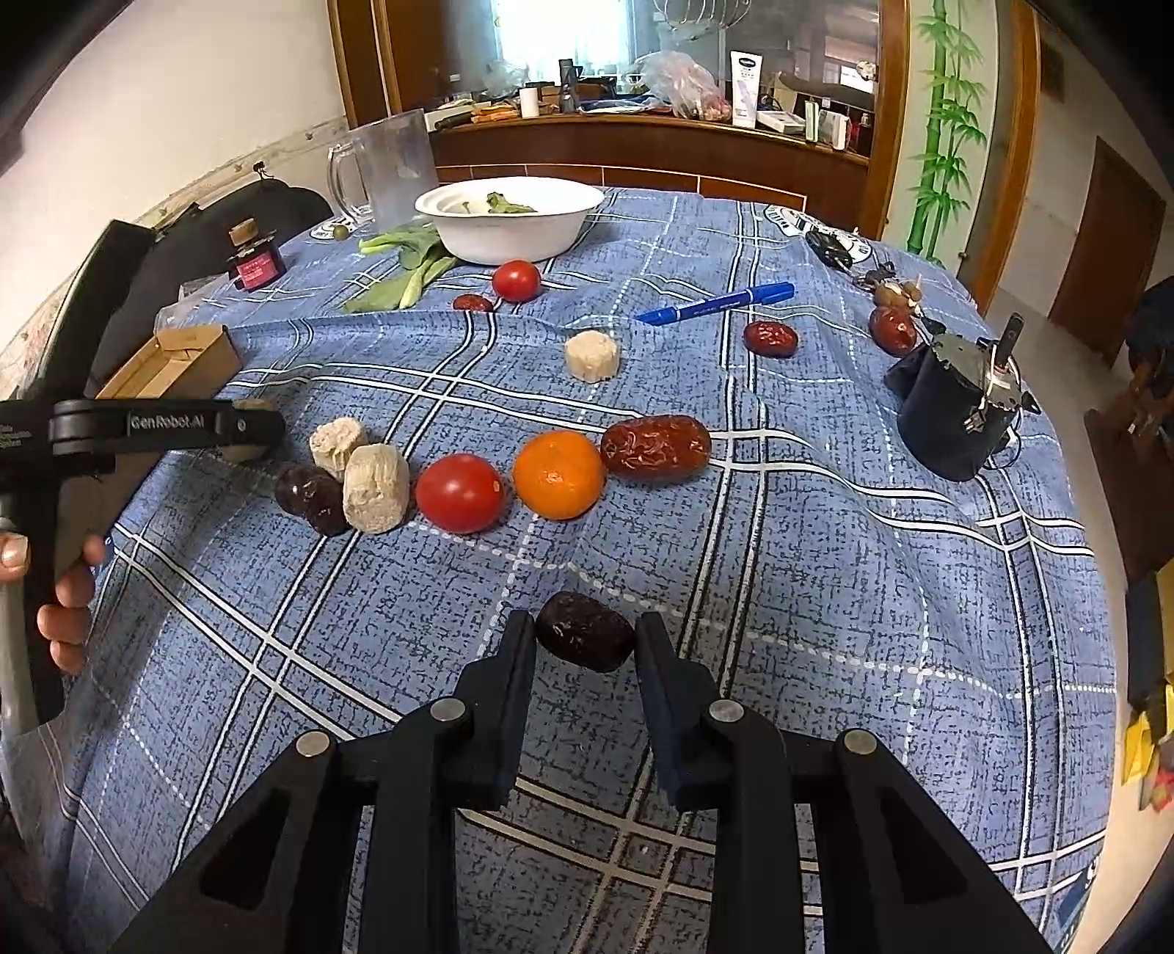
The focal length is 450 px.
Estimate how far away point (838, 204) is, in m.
0.569
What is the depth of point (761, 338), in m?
0.223
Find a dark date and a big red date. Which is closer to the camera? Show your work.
Dark date: at (588, 638), depth ≈ 11.4 cm
Big red date: at (656, 448), depth ≈ 15.7 cm
Depths: 11.4 < 15.7
Answer: dark date
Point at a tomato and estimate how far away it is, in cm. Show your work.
Location: (459, 492)
Endpoints: (435, 461), (489, 529)
Span in the image = √((489 − 435)² + (529 − 461)²) = 87 px
Actual span ≈ 3.2 cm
Depth = focal length × actual span / span in the image = 450 × 3.2 / 87 = 16.6 cm
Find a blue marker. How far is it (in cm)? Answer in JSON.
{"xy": [716, 304], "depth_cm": 25.9}
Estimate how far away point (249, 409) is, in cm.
17.9
